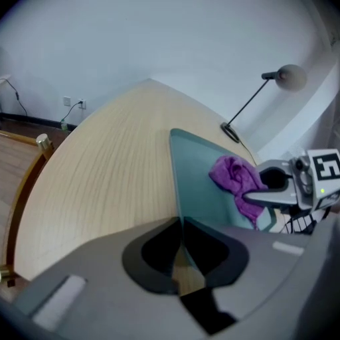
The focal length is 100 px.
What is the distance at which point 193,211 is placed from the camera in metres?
0.136

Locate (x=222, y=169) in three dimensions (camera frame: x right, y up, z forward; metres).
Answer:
(0.086, 0.001, 0.153)

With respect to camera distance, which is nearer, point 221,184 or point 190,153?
point 221,184

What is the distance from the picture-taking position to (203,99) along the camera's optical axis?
71.4 cm

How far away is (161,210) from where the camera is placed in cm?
10.7

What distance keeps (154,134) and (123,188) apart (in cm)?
12.3

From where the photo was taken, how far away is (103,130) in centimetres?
13.4

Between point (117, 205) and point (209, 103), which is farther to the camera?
point (209, 103)

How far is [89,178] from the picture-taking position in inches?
3.54

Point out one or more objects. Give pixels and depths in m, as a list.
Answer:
- teal plastic tray [201, 188]: 0.159 m

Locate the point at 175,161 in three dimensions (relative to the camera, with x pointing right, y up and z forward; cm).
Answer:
(0.8, 1.5, 16.6)

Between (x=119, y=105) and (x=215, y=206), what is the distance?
0.287m

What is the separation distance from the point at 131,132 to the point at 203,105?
2.574 feet

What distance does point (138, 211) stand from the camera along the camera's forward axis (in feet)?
0.314

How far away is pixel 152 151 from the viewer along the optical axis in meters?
0.155

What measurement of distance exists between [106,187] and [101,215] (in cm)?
2.8

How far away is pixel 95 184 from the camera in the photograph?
90mm

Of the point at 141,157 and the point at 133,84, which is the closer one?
the point at 141,157
